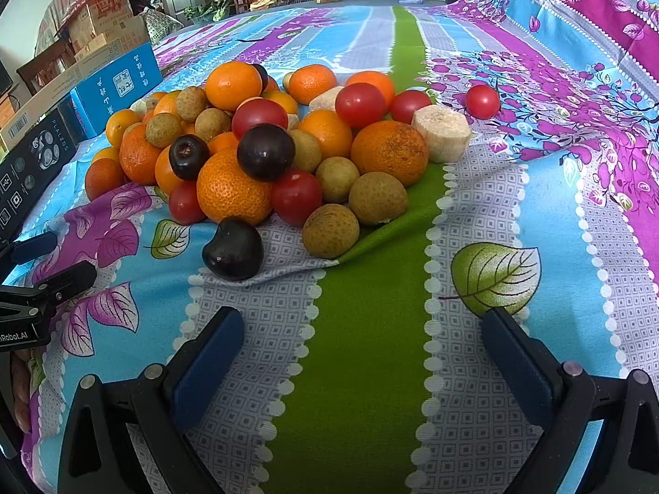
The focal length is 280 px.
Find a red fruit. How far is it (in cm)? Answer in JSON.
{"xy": [297, 191], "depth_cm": 12.1}
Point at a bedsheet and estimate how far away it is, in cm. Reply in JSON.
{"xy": [361, 402], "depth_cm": 8.1}
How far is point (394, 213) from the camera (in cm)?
12.6
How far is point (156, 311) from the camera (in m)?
0.101
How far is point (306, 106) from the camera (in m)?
0.222
